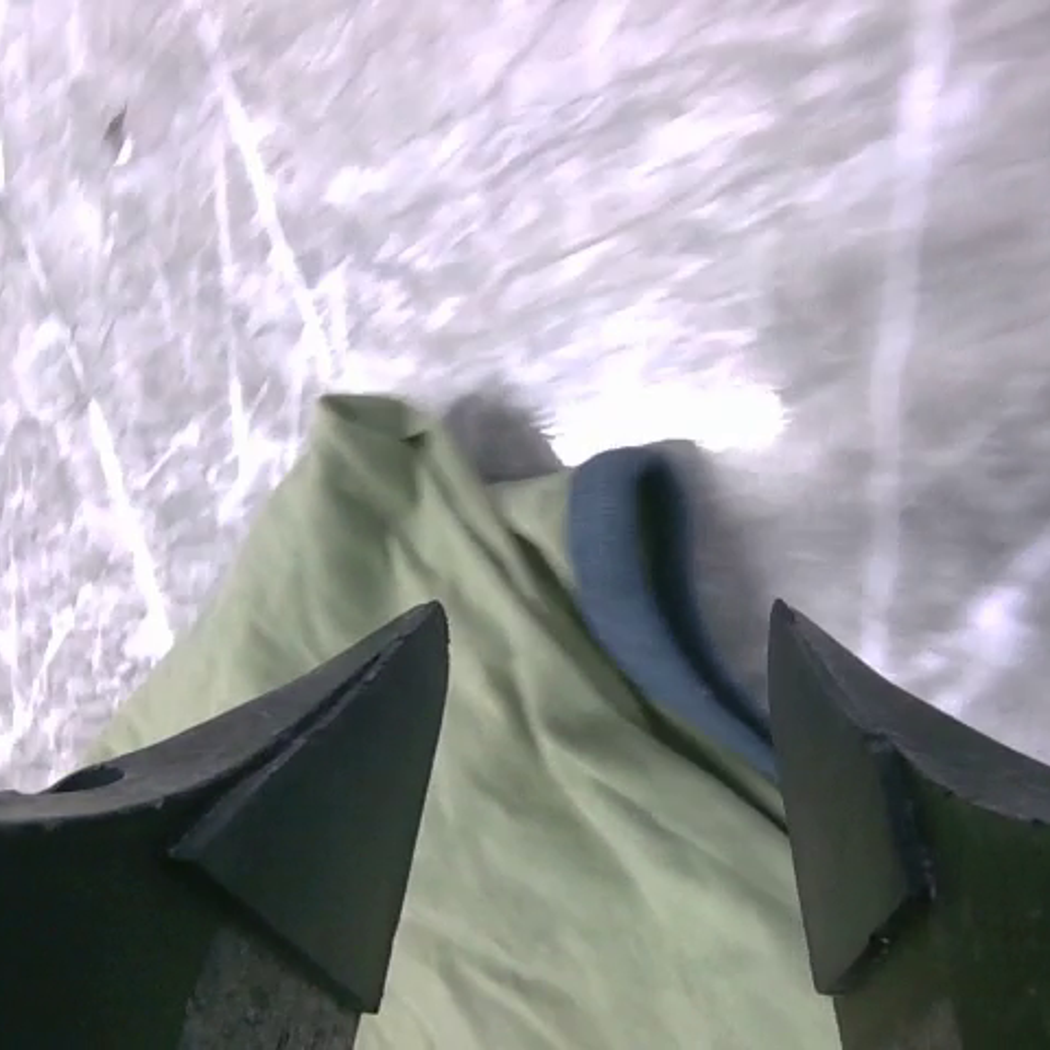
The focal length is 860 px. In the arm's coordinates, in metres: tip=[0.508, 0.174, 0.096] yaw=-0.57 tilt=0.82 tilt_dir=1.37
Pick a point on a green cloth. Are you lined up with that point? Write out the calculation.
Green cloth: pixel (604, 897)
Where the gripper would land, going straight down: (726, 556)
Gap right in the image: about -0.026 m
Gap up in the image: about -0.088 m
Image right, in the arm's axes = (cos(yaw), sin(yaw)) = (cos(-0.57), sin(-0.57)) = (0.842, -0.540)
Image up, in the arm's axes = (-sin(yaw), cos(yaw)) = (0.540, 0.842)
Move = gap right * image right + gap up * image up = -0.026 * (0.842, -0.540) + (-0.088) * (0.540, 0.842) = (-0.069, -0.060) m
Target = tip + move = (0.508, 0.174) + (-0.069, -0.060) = (0.439, 0.114) m
Length of the move = sqrt((-0.069)^2 + (-0.060)^2) = 0.091 m
Lined up (within 0.02 m)? 0.091 >= 0.02, so no
